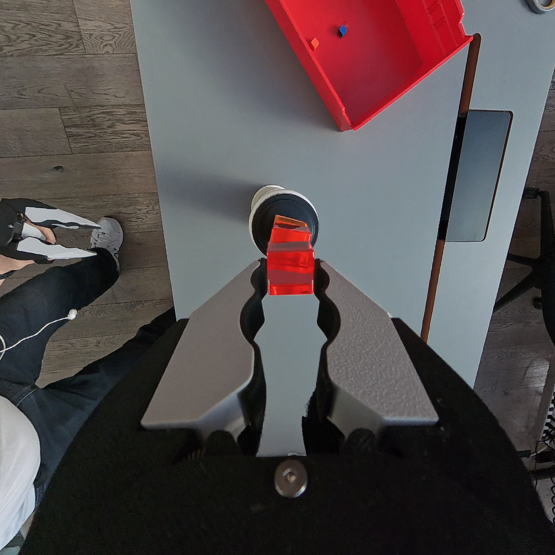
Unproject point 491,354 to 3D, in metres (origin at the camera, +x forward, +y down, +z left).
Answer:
(1.572, 0.469, -1.299)

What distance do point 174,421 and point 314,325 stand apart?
592 millimetres

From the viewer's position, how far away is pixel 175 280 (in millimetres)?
598

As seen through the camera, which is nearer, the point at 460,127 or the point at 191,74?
the point at 191,74

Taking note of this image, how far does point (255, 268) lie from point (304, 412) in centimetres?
69.1

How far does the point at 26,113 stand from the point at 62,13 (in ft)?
1.236

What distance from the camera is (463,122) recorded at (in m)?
0.531

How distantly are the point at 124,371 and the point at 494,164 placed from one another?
3.532ft

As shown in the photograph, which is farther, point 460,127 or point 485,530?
point 460,127

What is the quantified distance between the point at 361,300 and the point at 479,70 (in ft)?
2.161

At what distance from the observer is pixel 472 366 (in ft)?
2.261

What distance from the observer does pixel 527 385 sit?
5.442 feet

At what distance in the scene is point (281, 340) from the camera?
2.123 feet

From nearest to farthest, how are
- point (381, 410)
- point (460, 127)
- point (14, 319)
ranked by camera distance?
point (381, 410) → point (460, 127) → point (14, 319)

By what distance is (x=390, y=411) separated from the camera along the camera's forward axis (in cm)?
6.2

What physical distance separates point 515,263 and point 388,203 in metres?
1.372

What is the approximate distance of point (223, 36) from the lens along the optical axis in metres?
0.481

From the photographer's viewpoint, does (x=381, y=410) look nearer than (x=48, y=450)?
Yes

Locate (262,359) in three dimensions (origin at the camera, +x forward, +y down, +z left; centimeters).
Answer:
(65.9, 19.9, 3.4)

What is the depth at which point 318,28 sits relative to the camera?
1.572 ft

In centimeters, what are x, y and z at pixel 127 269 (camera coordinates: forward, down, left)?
(134.6, -3.2, 69.8)

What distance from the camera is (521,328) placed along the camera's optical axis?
1528mm

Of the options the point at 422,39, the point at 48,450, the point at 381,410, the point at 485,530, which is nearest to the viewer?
the point at 485,530
